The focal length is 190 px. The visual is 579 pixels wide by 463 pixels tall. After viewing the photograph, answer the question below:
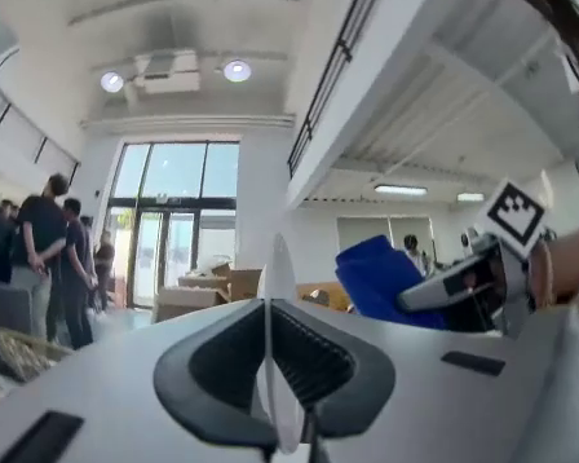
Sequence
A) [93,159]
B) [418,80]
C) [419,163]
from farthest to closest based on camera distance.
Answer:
1. [93,159]
2. [419,163]
3. [418,80]

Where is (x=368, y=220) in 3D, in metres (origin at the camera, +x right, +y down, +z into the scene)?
(2.133, -0.266, 5.129)

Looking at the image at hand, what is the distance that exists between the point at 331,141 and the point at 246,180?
9.430ft

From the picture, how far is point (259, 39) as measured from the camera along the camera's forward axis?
10.623ft

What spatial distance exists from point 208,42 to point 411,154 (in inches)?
193.79

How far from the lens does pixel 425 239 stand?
5.410 m

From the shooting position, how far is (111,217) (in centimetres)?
377.4

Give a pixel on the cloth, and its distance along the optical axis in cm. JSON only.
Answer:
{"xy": [376, 278], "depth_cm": 22.1}

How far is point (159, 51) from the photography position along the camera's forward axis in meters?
2.478

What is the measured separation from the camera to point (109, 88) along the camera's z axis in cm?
259.9

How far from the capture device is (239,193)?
14.311ft

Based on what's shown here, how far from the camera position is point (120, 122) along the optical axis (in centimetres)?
353.7

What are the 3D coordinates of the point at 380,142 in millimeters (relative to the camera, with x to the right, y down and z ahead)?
(1267, -1169, 2405)

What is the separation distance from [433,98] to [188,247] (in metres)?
4.974

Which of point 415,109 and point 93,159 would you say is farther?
point 93,159

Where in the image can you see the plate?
(279, 268)

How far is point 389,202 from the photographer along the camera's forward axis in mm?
5209

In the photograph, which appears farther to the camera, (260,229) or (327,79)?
(260,229)

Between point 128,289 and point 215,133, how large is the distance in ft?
14.552
